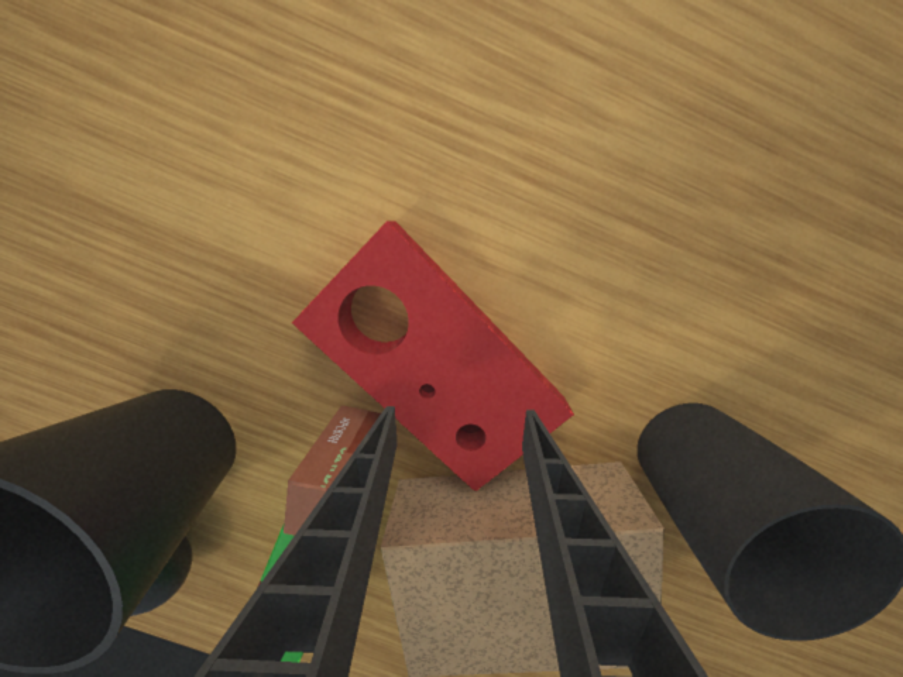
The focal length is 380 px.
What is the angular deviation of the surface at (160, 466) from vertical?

Approx. 9 degrees.

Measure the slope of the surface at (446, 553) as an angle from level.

Approx. 1 degree.

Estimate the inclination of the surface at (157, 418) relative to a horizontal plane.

Approx. 81 degrees.

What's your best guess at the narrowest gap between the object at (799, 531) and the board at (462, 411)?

Approx. 4 cm.

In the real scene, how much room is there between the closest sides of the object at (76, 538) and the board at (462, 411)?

Approx. 7 cm.

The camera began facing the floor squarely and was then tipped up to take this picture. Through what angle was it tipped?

Approx. 16 degrees.

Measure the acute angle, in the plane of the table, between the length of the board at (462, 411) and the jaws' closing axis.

Approx. 45 degrees.

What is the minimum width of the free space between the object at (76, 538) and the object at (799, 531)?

Approx. 19 cm.

